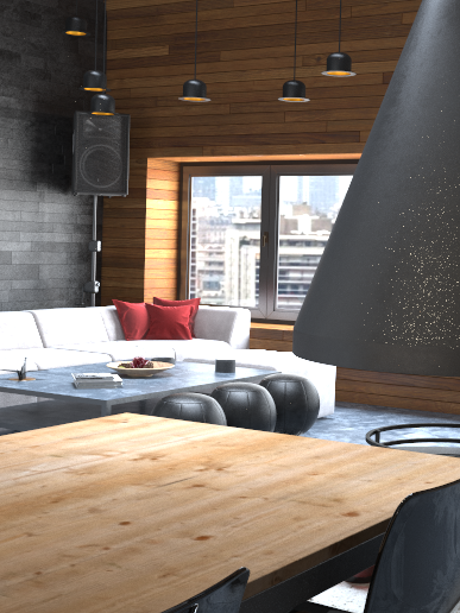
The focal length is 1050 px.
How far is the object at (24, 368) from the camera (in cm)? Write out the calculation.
Opposite edges: (0, 372), (41, 369)
Real span ≈ 23.7 cm
Apparent span = √((41 - 0)² + (372 - 369)²) = 41 px
Depth = focal length · real span / apparent span = 1050 · 23.7 / 41 = 607.0 cm
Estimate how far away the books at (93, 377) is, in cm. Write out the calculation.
Opposite edges: (73, 378), (119, 377)
Real span ≈ 25.3 cm
Apparent span = √((119 - 73)² + (378 - 377)²) = 46 px
Depth = focal length · real span / apparent span = 1050 · 25.3 / 46 = 577.5 cm
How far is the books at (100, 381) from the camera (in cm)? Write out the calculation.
Opposite edges: (74, 380), (122, 380)
Real span ≈ 26.4 cm
Apparent span = 122 - 74 = 48 px
Depth = focal length · real span / apparent span = 1050 · 26.4 / 48 = 577.5 cm
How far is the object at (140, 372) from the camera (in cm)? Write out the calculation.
Opposite edges: (108, 368), (174, 366)
Real span ≈ 39.5 cm
Apparent span = √((174 - 108)² + (368 - 366)²) = 66 px
Depth = focal length · real span / apparent span = 1050 · 39.5 / 66 = 628.4 cm
